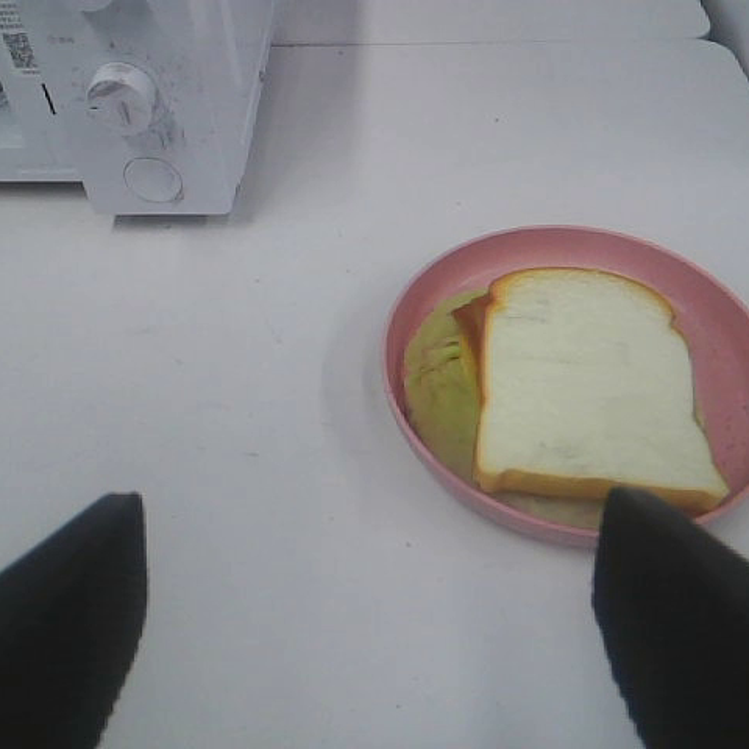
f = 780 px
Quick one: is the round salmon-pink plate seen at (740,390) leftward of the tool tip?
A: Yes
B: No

B

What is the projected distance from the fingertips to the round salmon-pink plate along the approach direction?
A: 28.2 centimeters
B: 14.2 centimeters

A

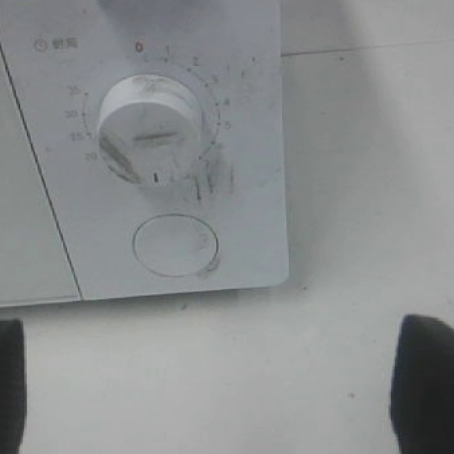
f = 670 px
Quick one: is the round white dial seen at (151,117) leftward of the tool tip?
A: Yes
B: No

A

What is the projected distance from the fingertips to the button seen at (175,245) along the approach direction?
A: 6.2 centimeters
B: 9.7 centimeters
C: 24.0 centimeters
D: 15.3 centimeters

D

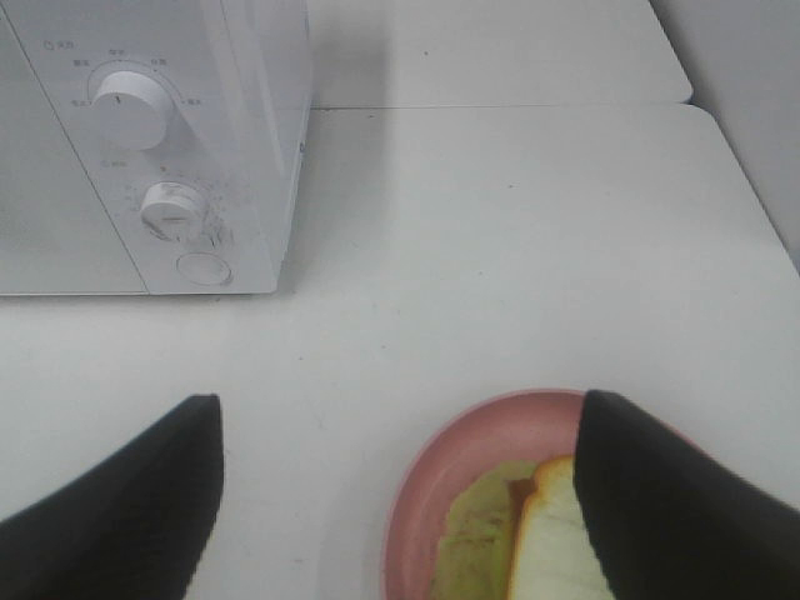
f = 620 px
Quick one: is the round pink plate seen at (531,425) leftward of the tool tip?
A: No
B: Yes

A

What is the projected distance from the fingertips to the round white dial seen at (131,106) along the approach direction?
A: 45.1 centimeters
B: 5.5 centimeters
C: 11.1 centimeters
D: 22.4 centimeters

D

